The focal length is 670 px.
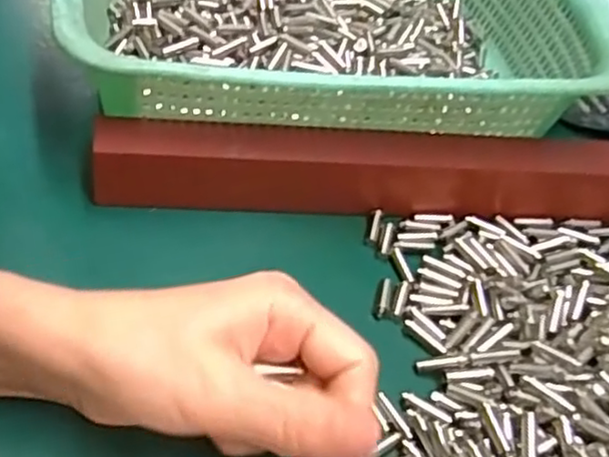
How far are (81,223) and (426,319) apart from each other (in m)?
0.174

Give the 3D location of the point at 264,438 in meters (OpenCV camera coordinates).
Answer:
(-0.013, 0.063, 0.204)

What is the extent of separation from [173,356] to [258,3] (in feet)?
0.848

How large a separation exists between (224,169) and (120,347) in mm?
132

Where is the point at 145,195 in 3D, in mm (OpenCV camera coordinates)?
(-80, -17, 327)

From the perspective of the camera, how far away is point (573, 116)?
438mm

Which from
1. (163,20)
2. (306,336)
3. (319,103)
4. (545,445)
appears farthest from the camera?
(163,20)

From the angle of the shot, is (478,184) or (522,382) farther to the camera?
(478,184)

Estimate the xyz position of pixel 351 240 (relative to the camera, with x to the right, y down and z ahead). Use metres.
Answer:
(0.023, 0.006, 0.347)

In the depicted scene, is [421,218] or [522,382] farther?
[421,218]

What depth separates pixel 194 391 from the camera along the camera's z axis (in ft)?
0.672

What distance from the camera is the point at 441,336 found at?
0.315 m

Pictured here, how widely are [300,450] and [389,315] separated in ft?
0.411

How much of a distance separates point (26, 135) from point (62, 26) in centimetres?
7.7

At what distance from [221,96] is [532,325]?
0.564ft

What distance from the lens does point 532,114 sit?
35.7 centimetres

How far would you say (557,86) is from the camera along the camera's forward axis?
332mm

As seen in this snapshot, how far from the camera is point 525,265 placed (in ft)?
1.165

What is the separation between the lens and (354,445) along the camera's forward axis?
0.198 metres

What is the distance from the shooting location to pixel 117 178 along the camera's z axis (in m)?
0.315

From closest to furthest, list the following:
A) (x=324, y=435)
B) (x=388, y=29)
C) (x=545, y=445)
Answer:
(x=324, y=435), (x=545, y=445), (x=388, y=29)

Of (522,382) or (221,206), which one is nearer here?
(522,382)

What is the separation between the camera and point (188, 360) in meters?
0.207
